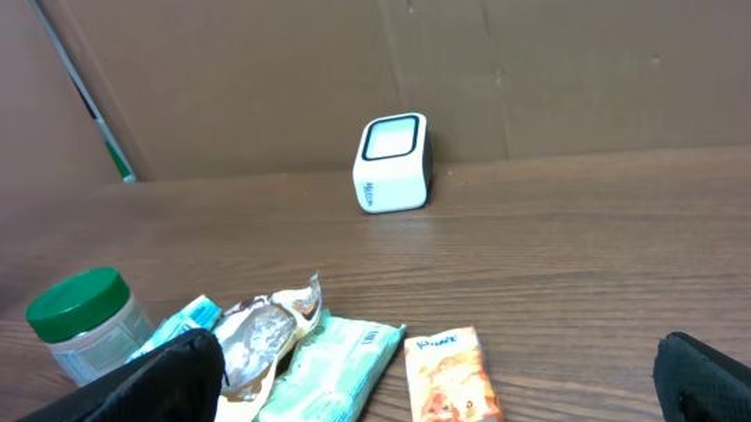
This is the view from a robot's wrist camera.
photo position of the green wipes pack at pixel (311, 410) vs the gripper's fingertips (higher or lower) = Lower.
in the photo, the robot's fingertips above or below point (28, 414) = Above.
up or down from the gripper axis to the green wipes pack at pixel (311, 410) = Down.
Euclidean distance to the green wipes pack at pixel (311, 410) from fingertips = 9 inches.
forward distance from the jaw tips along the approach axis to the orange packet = 4 inches.
